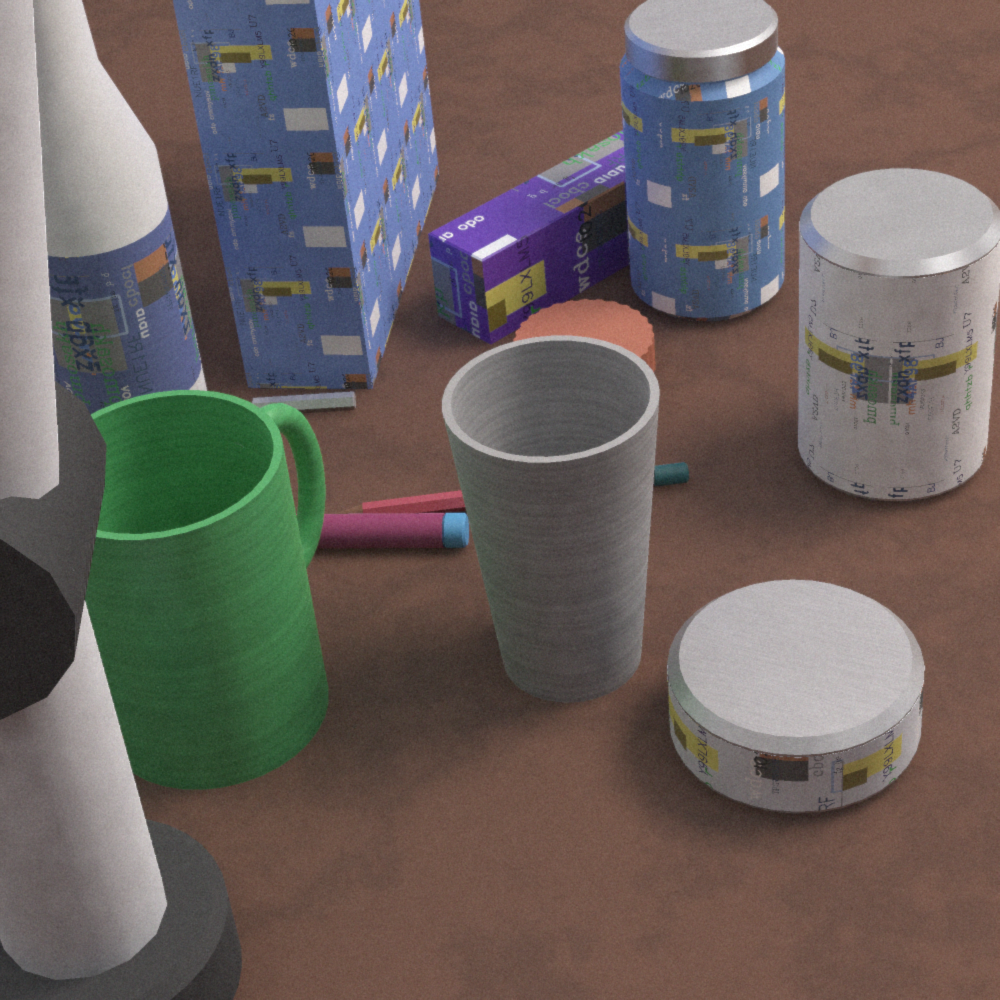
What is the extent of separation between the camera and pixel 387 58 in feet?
2.973

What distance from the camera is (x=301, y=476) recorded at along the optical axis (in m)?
0.747

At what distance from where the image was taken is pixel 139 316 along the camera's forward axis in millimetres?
793

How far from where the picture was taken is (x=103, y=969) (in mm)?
602

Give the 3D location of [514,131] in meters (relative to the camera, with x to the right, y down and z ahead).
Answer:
(0.007, -0.190, 1.062)

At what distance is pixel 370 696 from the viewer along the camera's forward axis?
737 mm

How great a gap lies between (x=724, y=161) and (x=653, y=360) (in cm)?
8.8

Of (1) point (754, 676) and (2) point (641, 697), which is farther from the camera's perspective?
(2) point (641, 697)

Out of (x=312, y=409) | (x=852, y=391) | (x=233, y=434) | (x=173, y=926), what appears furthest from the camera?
(x=312, y=409)

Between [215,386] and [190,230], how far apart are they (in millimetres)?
139

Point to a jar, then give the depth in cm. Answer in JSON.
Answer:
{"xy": [704, 155], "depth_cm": 85.0}

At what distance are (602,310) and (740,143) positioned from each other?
94 millimetres

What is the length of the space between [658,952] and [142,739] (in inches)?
7.52

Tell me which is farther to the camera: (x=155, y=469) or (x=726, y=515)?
(x=726, y=515)

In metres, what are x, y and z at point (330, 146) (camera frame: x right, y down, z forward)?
(-0.067, -0.140, 0.816)

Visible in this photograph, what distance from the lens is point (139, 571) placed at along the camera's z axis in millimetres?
647

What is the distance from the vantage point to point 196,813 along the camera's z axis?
699 mm

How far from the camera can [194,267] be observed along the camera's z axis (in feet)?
3.220
